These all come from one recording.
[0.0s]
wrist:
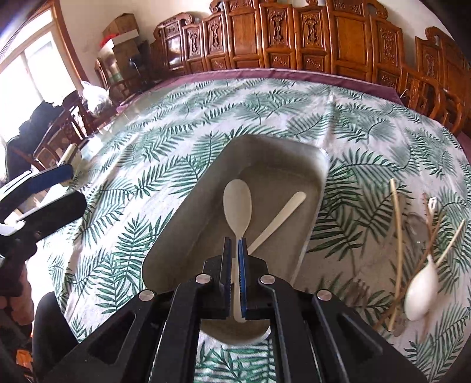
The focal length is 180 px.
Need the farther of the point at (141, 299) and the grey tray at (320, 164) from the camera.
It would be the grey tray at (320, 164).
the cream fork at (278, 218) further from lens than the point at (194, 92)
no
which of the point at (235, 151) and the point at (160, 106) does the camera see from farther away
The point at (160, 106) lies farther out.
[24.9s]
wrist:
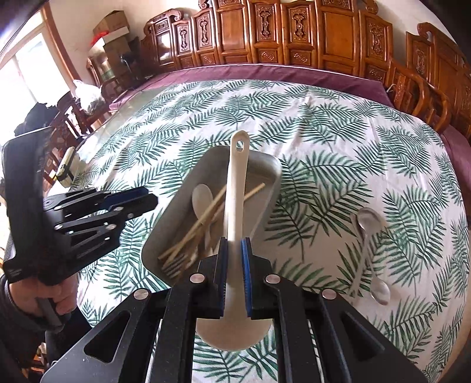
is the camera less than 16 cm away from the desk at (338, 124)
no
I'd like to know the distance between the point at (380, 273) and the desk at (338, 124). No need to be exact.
About 32 cm, straight-line.
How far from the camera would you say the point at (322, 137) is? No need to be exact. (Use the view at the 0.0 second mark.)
The point at (322, 137) sits about 27 cm away.
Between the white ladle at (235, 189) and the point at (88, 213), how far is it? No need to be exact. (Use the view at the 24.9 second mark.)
Around 16 cm, point to point.
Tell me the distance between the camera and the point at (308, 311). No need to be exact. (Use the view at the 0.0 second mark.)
Estimated at 6 cm.
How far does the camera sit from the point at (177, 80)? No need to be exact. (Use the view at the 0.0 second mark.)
120 cm or so.
